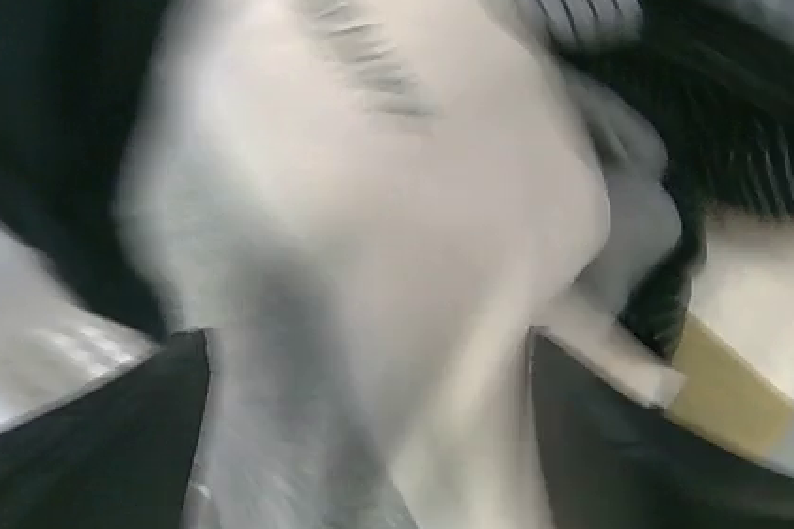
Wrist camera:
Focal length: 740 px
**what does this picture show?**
A blurry close-up of a pale, soft-looking item between two dark gripper jaws, with dark, grey and tan things behind it.

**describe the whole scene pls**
A big, blurry pale grey-cream item, probably soft fabric, fills the middle of the view, running down between two dark gripper jaws at the lower left and right. Behind it are dark areas, a grey item on the right and a tan-yellow patch near the right edge. Motion blur or poor focus hides most of the detail.

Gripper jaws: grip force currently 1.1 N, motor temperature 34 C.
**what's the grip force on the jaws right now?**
1.1 N

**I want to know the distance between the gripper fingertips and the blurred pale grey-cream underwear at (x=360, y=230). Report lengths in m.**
0.036 meters

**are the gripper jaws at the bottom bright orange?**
no, they're dark, near black

